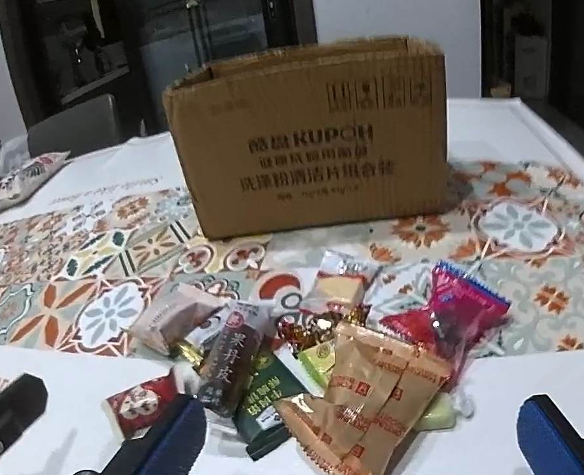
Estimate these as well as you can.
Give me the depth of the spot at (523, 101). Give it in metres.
2.95

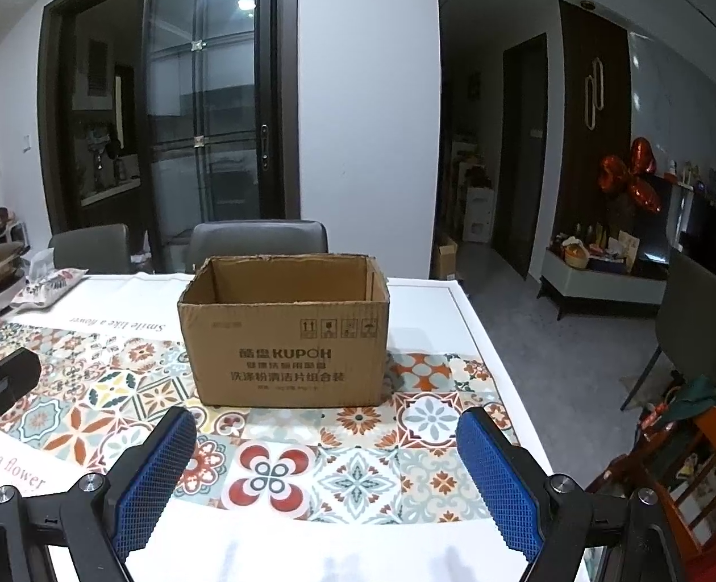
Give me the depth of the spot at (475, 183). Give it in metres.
3.53

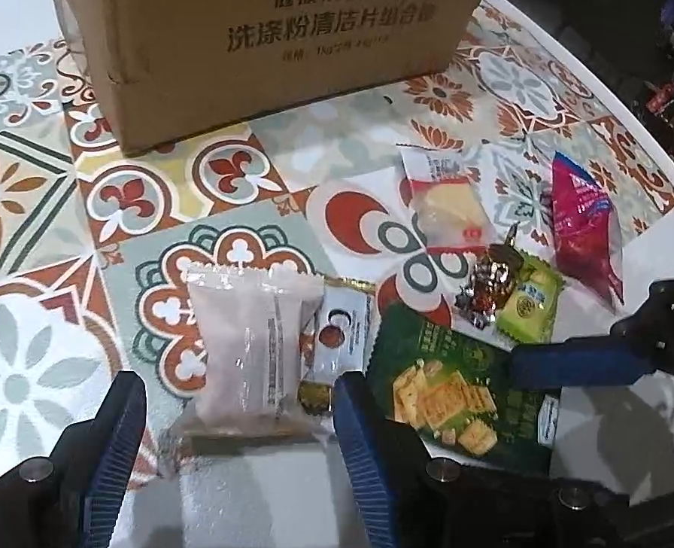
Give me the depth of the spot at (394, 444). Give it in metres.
0.09

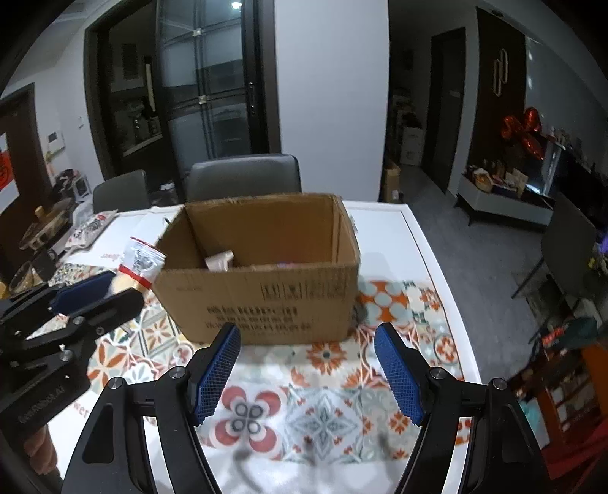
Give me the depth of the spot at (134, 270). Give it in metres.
0.12

